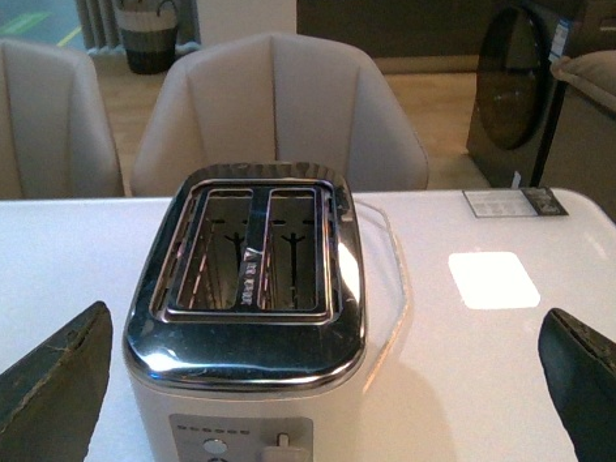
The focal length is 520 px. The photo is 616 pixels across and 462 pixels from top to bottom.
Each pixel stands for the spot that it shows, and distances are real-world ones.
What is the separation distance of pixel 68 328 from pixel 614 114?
5.301ft

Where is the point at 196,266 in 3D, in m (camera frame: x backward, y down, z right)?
(-0.374, 0.026, -0.081)

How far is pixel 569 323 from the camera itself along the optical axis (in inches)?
3.77

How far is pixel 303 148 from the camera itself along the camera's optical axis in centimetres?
93.1

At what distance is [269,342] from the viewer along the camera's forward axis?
30.0 cm

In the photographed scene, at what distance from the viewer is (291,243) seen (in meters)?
0.468

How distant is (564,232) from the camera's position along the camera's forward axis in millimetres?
716

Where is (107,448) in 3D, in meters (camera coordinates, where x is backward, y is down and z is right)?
(-0.446, 0.188, -0.173)

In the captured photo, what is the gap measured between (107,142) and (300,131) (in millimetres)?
336

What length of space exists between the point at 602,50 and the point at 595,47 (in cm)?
2.4

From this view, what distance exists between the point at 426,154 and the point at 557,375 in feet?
2.615

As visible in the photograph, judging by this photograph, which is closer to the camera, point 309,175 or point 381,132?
point 309,175

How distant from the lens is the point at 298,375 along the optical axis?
11.25 inches

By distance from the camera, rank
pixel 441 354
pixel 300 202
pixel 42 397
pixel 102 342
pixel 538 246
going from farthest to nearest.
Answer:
pixel 538 246, pixel 441 354, pixel 300 202, pixel 102 342, pixel 42 397

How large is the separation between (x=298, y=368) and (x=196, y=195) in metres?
0.203

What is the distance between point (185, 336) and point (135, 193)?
56.9 centimetres

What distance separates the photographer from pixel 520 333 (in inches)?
22.40

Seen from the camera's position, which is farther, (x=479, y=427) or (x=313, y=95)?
(x=313, y=95)

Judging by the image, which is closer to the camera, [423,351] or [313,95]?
[423,351]

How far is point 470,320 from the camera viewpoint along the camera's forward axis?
1.906 feet

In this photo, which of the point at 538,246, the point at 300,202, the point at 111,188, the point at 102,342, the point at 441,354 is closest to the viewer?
the point at 102,342

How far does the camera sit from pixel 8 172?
95.2 cm

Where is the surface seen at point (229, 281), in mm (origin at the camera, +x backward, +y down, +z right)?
(-480, 46, -73)
